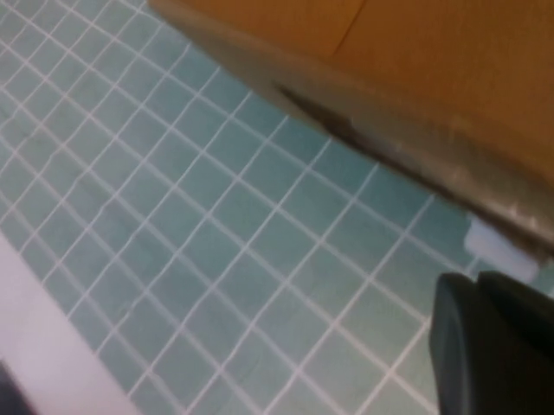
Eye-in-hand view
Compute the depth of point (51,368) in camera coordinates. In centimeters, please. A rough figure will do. Roughly 42 centimetres
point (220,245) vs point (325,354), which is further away Point (220,245)
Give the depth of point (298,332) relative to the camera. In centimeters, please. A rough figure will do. Roughly 36 centimetres
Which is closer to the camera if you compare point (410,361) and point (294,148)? Point (410,361)
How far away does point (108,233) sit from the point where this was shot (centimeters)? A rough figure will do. Roughly 45 centimetres
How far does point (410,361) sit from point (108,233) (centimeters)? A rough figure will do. Roughly 27 centimetres
